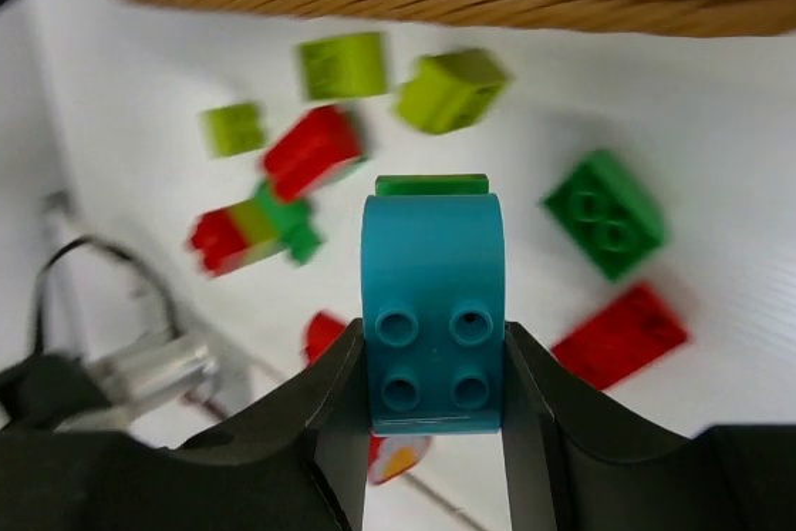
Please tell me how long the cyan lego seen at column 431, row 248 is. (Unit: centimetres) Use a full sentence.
The longest visible dimension of the cyan lego seen at column 431, row 248 is 5.6 cm.

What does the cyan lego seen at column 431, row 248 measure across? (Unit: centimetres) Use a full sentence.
Edge to edge, the cyan lego seen at column 431, row 248 spans 3.1 cm.

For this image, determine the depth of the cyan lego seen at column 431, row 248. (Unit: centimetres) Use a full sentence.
The distance from the camera to the cyan lego seen at column 431, row 248 is 12.3 cm.

